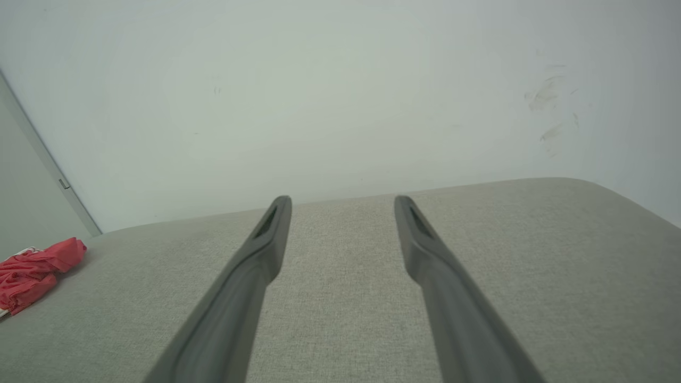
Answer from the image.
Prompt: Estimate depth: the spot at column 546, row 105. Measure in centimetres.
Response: 55 centimetres

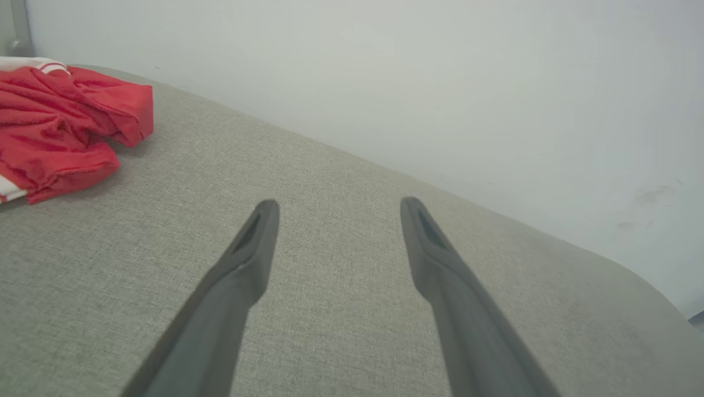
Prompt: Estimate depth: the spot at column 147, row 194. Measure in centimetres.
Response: 26 centimetres

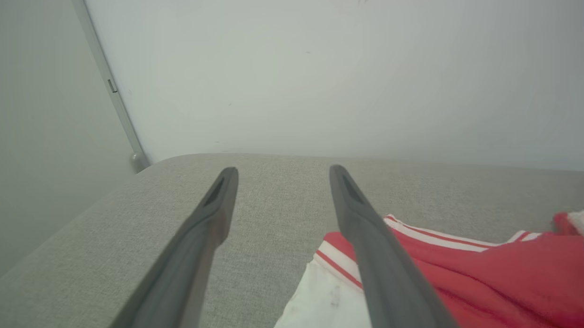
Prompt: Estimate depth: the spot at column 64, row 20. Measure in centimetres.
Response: 49 centimetres

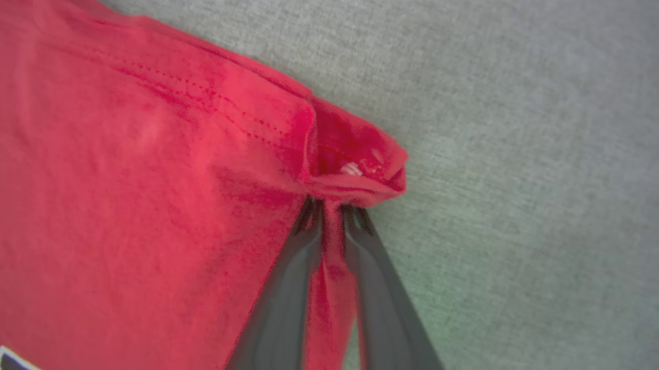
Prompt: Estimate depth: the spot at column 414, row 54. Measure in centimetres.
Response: 8 centimetres

